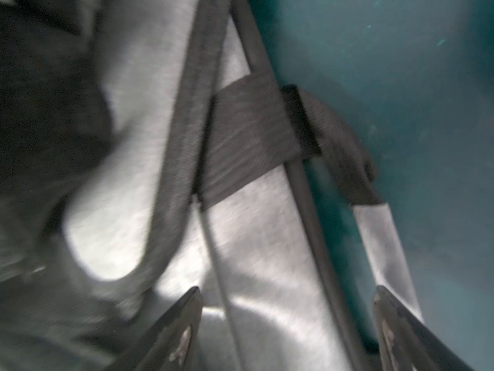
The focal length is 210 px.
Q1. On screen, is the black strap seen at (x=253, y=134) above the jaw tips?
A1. Yes.

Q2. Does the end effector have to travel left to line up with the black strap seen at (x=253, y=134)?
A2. Yes.

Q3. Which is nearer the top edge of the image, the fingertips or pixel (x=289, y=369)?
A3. The fingertips are closer to the top edge than pixel (x=289, y=369).

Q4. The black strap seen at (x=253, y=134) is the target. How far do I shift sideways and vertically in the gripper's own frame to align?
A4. The gripper should go 0.4 in left and 2.6 in up.

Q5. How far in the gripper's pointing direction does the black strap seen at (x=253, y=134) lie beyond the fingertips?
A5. Around 0.8 in forward.

